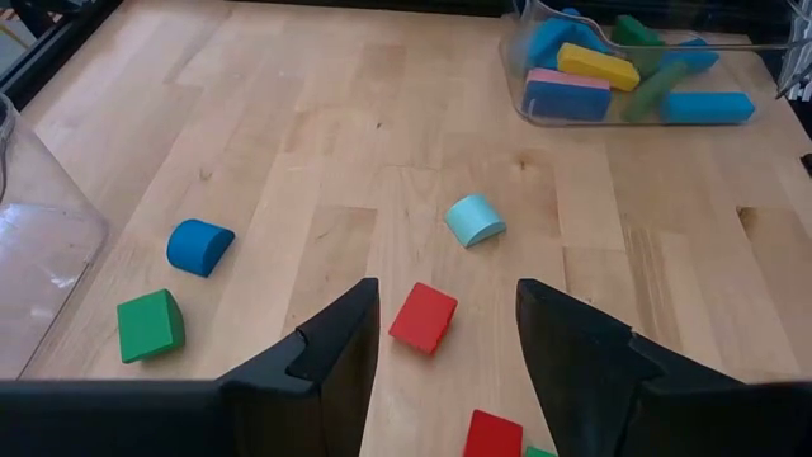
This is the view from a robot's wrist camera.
- If a caption for this image read 'the long green block at pixel (655, 88) is on the right, the red block at pixel (421, 323) is on the left', would the caption contain an error?
- No
- If I nudge the red block at pixel (421, 323) away from the yellow bar at pixel (585, 62), which way does it travel in the photo, left or right?
- Left
- Would tapping the yellow bar at pixel (585, 62) from the left move it closer to the middle of the image?
- No
- Making a collage where they overlap and the real depth order is kept, which of the long green block at pixel (655, 88) or the red block at pixel (421, 323) goes behind?
- The long green block
- Sorting the green cube at pixel (150, 319) and the yellow bar at pixel (585, 62) by pixel row counted from the top, smallest first, which ends up first in the list: the green cube at pixel (150, 319) or the yellow bar at pixel (585, 62)?
- The yellow bar
- Towing the red block at pixel (421, 323) and the long green block at pixel (655, 88) away from the lens together, is the long green block at pixel (655, 88) the trailing one?
- No
